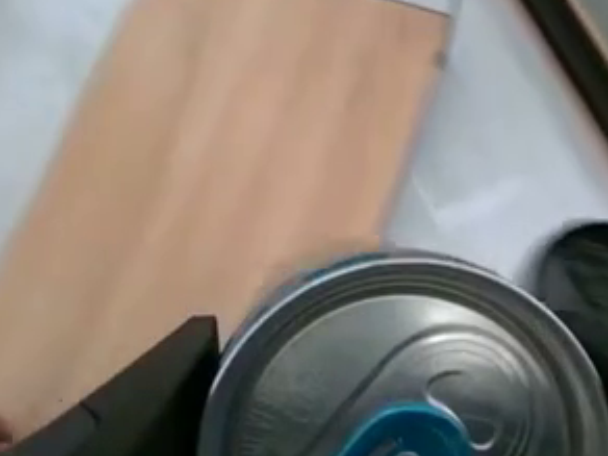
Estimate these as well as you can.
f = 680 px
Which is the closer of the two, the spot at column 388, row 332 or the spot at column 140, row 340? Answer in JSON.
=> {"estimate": "spot at column 388, row 332"}
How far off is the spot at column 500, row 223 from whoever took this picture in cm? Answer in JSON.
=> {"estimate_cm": 42.4}
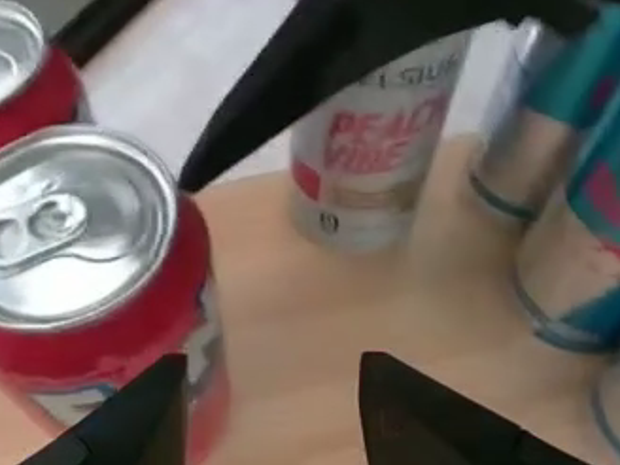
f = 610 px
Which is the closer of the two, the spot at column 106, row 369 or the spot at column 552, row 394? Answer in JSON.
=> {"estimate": "spot at column 106, row 369"}
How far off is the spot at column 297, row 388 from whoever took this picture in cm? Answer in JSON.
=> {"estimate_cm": 22.9}
